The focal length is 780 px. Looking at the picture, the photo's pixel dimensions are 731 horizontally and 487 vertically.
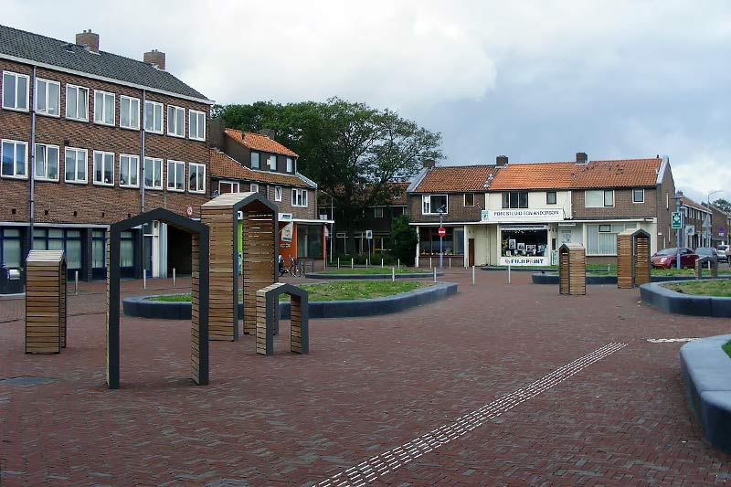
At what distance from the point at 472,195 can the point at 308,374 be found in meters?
55.0

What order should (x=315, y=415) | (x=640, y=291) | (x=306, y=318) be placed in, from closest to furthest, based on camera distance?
(x=315, y=415) < (x=306, y=318) < (x=640, y=291)

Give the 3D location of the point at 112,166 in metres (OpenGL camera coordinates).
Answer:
(-13.20, 4.01, -40.50)

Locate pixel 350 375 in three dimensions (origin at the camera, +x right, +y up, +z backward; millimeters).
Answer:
(-208, -1824, -10672)

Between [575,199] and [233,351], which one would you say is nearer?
[233,351]

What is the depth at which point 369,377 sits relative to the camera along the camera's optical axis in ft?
34.5

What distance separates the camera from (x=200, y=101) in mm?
46312

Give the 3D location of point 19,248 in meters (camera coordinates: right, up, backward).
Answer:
(-15.89, -0.25, -35.62)

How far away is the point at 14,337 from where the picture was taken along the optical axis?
15.4 meters

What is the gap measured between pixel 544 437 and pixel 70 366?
7426 mm

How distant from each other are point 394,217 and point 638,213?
78.5 ft

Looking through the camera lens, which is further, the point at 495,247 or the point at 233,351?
the point at 495,247

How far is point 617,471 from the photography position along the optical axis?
19.9 feet

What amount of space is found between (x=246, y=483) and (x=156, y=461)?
101 cm

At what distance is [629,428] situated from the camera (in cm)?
743

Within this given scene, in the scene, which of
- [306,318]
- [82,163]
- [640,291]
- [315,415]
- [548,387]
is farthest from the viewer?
[82,163]

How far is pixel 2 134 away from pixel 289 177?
26.1 m

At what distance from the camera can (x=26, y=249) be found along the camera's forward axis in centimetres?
3562

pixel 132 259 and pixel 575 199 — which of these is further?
pixel 575 199

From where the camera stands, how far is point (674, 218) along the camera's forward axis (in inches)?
1296

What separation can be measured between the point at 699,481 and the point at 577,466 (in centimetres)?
91

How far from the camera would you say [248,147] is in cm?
5466

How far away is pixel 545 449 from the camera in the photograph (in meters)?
6.74
